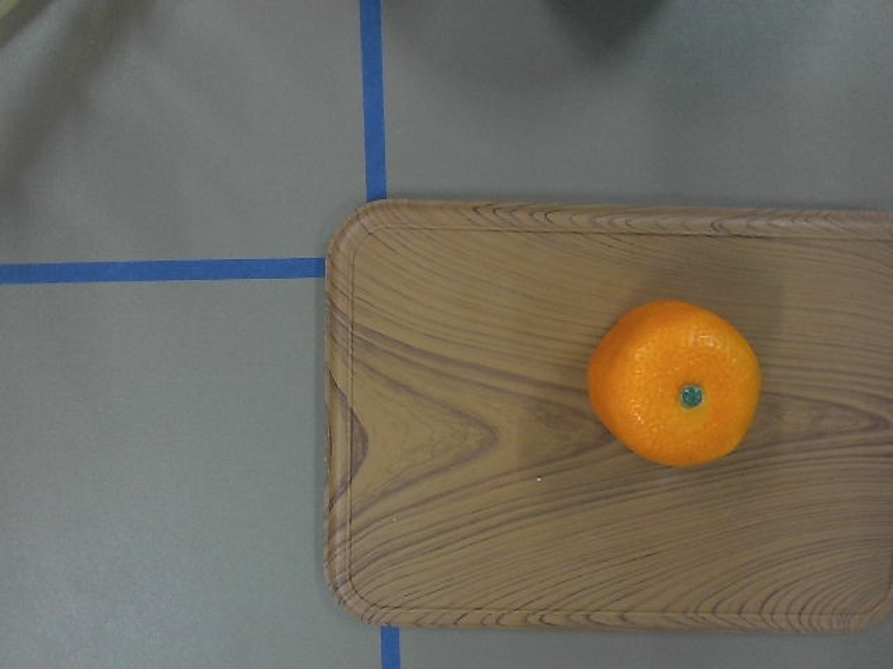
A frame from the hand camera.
How much is the width of the orange at (674, 372)? Report lengths in mm. Roughly is fine. Format: JSON
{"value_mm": 76}

How far does the camera sit from the orange at (674, 372)? Report lengths in mm. Roughly is fine. Format: JSON
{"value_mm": 286}

